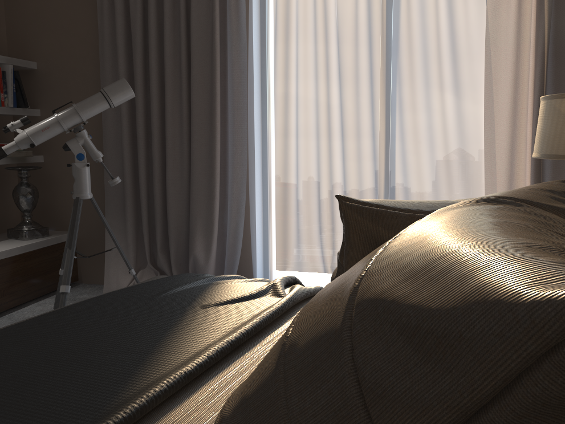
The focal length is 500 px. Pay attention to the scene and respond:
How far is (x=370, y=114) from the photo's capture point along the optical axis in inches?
121

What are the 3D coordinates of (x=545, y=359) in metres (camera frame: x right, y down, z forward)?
(0.15, 0.08, 0.26)

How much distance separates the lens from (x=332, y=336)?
453 millimetres

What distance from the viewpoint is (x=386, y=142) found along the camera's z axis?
3.02 metres

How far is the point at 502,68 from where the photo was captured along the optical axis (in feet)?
9.05

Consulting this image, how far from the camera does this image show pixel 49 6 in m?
3.63

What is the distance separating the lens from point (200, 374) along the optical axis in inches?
40.0

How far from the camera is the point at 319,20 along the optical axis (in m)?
3.01

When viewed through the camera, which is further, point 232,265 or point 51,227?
point 51,227

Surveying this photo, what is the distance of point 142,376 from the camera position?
3.19 feet

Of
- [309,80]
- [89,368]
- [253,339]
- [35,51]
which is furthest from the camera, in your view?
[35,51]

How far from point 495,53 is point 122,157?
2.43m

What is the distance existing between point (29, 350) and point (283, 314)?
0.58 metres

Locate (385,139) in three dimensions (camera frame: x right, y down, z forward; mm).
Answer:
(630, -444, 3010)

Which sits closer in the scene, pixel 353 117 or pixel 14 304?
pixel 353 117

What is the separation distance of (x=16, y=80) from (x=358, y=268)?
3.65m

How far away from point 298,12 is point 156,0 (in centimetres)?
93

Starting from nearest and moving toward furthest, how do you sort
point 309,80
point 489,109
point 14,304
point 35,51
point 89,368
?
point 89,368, point 489,109, point 309,80, point 14,304, point 35,51

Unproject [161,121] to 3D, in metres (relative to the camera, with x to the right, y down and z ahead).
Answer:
(-0.78, -0.59, 3.36)

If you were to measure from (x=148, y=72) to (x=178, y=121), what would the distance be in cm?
41

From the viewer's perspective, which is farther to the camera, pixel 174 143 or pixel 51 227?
pixel 51 227

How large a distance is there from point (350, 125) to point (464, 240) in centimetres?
273

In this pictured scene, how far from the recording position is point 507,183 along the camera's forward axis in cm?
284
